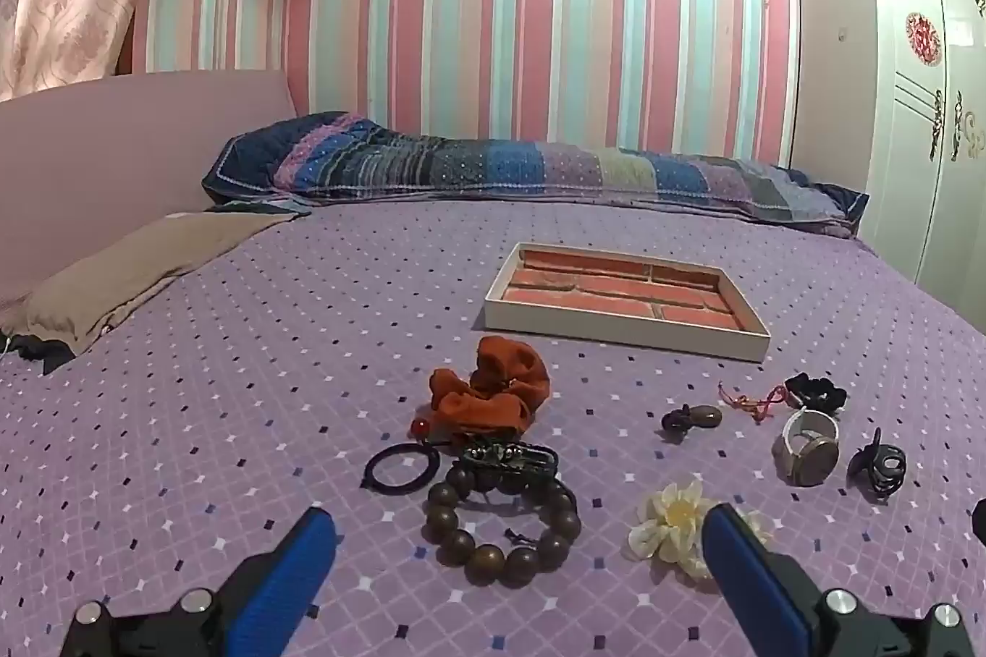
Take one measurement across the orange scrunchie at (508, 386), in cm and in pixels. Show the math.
True size: about 9.3 cm
Edges: (430, 381), (549, 387)
Size in the image = sqrt((549 - 430)^2 + (387 - 381)^2) = 119 px
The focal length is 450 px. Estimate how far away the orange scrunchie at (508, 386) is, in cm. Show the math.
Distance = focal length * true size / size in the image = 450 * 9.3 / 119 = 35.2 cm
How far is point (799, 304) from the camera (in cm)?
62.5
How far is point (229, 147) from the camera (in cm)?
112.3
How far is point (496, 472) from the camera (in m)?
0.287
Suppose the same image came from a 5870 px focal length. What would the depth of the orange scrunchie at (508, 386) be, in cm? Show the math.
Distance = focal length * true size / size in the image = 5870 * 9.3 / 119 = 458.7 cm
